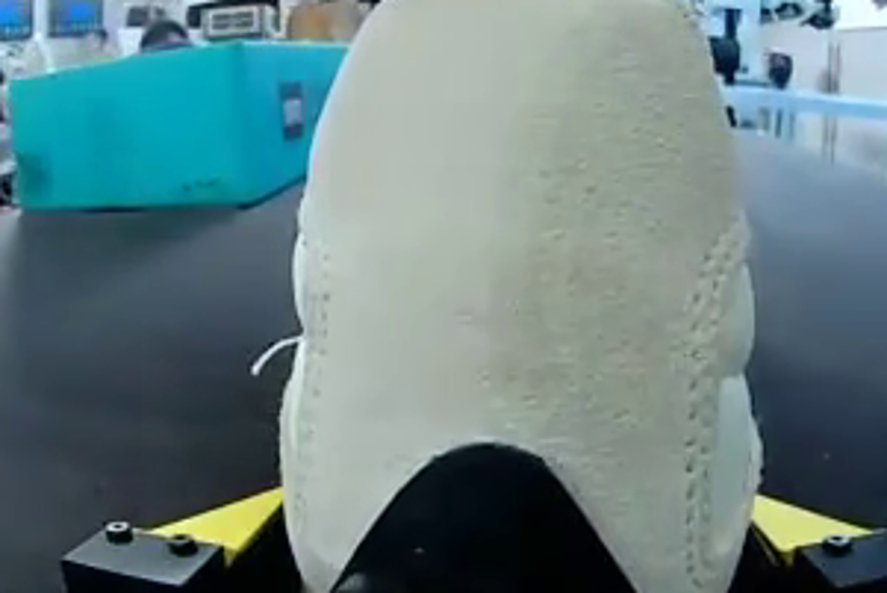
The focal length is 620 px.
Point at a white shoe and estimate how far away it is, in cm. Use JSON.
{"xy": [523, 246], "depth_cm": 7.8}
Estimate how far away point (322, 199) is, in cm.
8.6
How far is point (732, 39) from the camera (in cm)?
294.9
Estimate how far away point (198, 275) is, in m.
0.332
